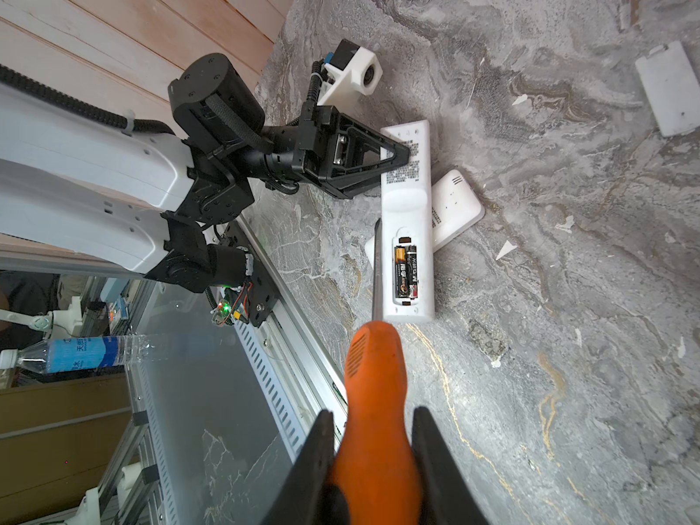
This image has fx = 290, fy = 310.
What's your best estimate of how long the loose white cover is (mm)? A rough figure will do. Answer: 64 millimetres
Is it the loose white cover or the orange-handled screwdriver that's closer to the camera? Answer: the orange-handled screwdriver
